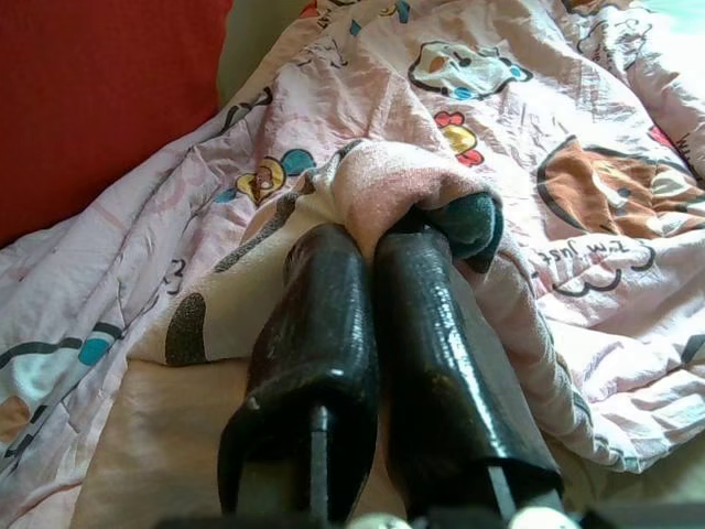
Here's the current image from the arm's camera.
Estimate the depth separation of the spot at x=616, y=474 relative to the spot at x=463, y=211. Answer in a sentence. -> With the spot at x=463, y=211 set to zero depth, the spot at x=616, y=474 sits at 10.0 in.
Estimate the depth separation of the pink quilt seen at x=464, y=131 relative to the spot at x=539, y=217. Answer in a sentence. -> With the spot at x=539, y=217 set to zero depth, the pink quilt seen at x=464, y=131 sits at 4.5 in.
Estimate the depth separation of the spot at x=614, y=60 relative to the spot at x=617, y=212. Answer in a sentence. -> With the spot at x=617, y=212 set to zero depth, the spot at x=614, y=60 sits at 7.2 in.
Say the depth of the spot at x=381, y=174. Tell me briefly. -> The camera depth at the spot at x=381, y=174 is 3.4 in.
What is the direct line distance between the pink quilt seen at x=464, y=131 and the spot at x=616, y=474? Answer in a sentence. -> Going straight from the pink quilt seen at x=464, y=131 to the spot at x=616, y=474 covers 17.6 in.
